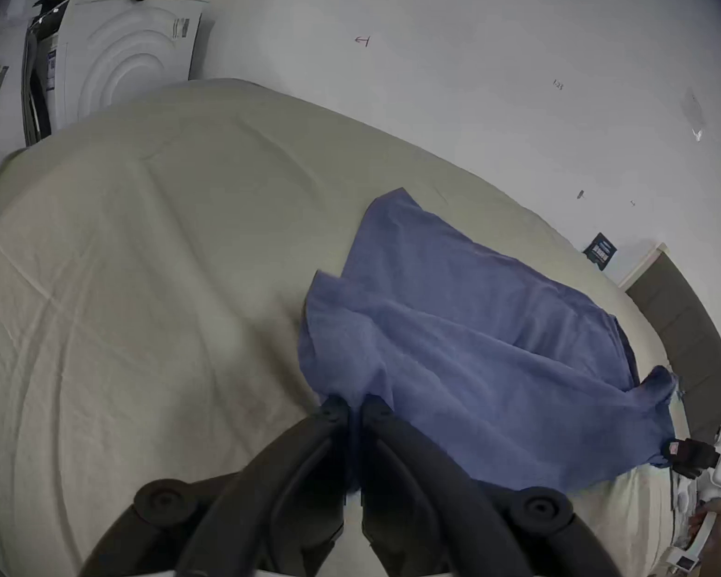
**Point column 133, row 335 is how far from point column 194, row 119? Report lengths in cm. Answer in JSON.**
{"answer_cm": 43.7}

**Point column 250, row 125 is how far from point column 499, row 130? Report lengths in cm. Answer in JSON.**
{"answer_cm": 77.8}

**Point column 570, row 245 is how far from point column 193, row 318? Report lengths in cm. Answer in JSON.**
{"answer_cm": 110.4}

**depth from camera for point column 357, row 99
Report lengths in cm. Answer in JSON.**
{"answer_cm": 74.2}

**Range to point column 193, row 318? Report lengths in cm. Answer in JSON.**
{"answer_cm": 15.5}

**What depth does the camera see point column 250, row 125 at? Report lengths in cm. Answer in JSON.**
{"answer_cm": 40.4}

**What's farther from the viewpoint: point column 499, row 130 or point column 194, row 119? Answer in JSON.**
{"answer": "point column 499, row 130"}

